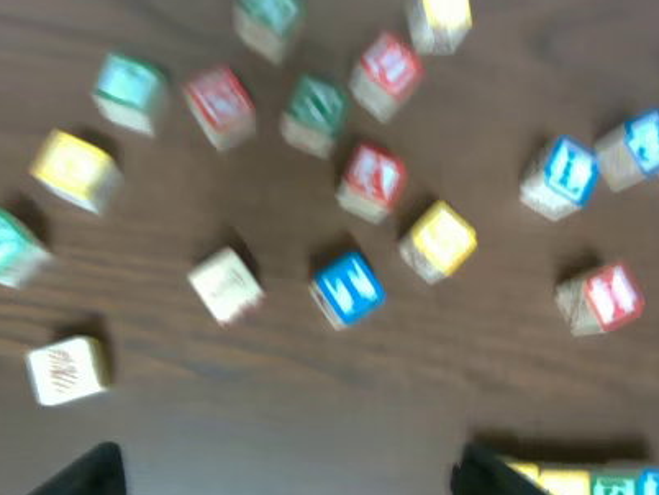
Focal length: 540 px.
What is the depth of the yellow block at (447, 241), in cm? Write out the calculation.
Actual span ≈ 3.7 cm
Edge pixels: (422, 216), (465, 259)
Span in pixels = √((465 − 422)² + (259 − 216)²) = 61 px
Depth = focal length × actual span / span in pixels = 540 × 3.7 / 61 = 32.8 cm
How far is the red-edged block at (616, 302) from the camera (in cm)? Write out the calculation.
Actual span ≈ 3.5 cm
Edge pixels: (598, 271), (628, 322)
Span in pixels = √((628 − 598)² + (322 − 271)²) = 59 px
Depth = focal length × actual span / span in pixels = 540 × 3.5 / 59 = 32.0 cm
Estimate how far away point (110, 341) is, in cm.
31.7
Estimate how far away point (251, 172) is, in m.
0.34
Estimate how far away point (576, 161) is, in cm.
33.1
